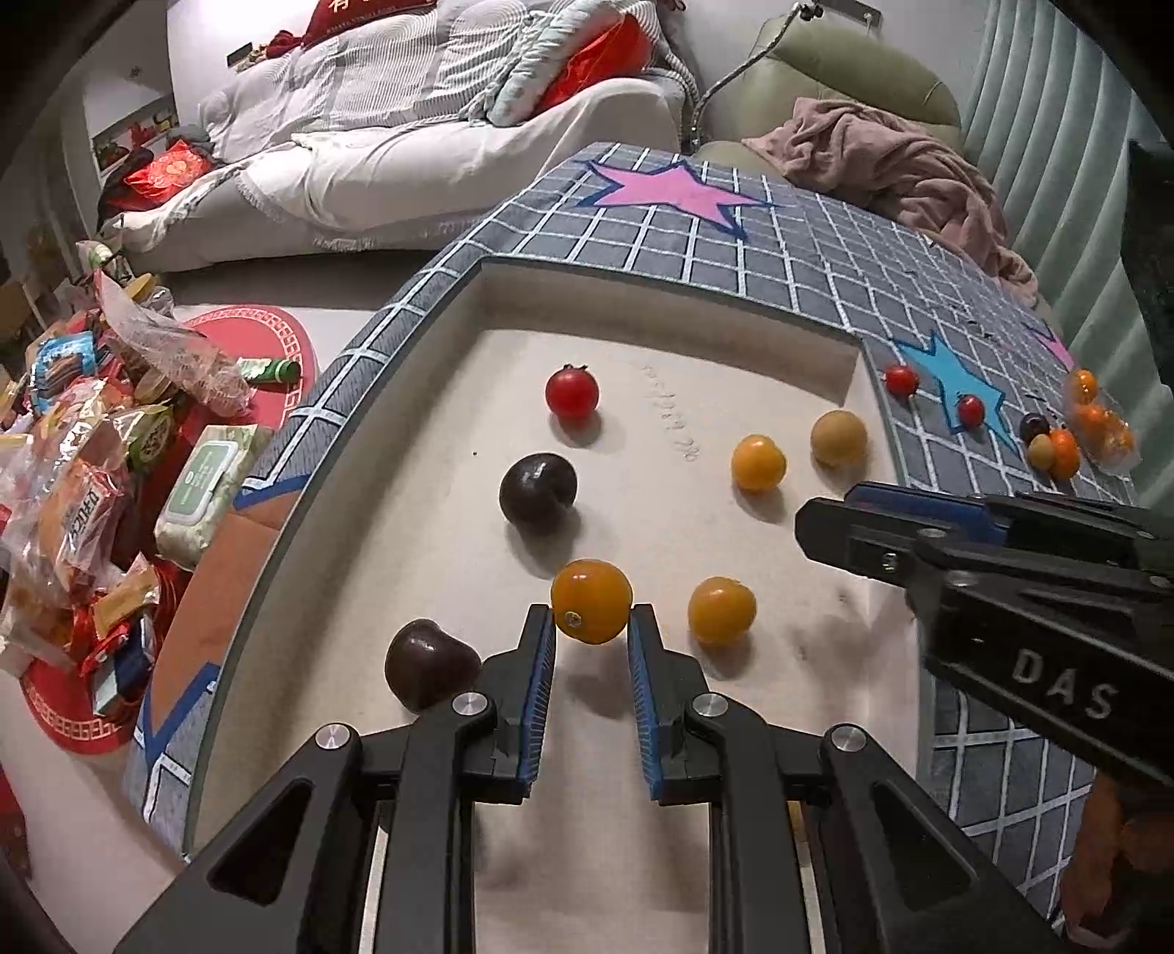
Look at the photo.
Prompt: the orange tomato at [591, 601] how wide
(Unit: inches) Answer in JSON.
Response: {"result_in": 0.9}

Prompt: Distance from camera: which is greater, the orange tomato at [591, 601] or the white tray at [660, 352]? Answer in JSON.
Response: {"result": "white tray"}

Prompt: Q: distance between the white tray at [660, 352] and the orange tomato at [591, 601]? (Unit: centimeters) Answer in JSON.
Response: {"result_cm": 15.0}

